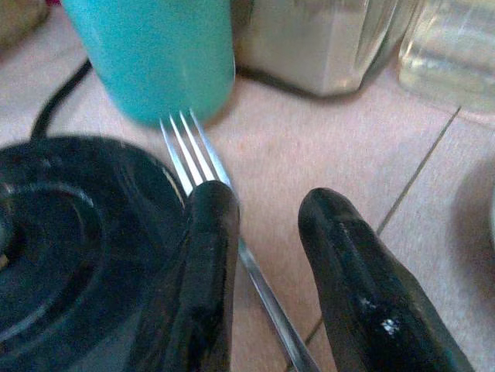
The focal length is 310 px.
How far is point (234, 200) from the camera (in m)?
0.092
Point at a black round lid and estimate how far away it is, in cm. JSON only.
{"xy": [91, 207], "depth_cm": 13.8}
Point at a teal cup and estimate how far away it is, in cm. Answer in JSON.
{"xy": [160, 54], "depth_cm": 14.2}
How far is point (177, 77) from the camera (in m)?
0.153
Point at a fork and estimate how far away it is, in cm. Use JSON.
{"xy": [271, 301], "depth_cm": 12.4}
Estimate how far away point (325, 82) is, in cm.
17.8
